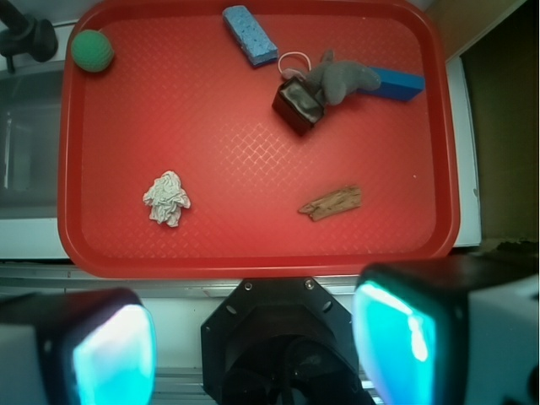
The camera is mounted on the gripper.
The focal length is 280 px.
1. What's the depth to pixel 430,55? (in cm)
Around 28.7 cm.
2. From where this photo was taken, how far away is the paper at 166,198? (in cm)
Around 25.5 cm.
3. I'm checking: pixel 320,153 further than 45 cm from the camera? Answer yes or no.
No.
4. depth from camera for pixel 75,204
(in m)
Around 0.273 m.
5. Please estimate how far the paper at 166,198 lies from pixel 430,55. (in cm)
Around 31.7 cm.
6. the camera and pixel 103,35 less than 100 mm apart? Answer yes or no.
No.
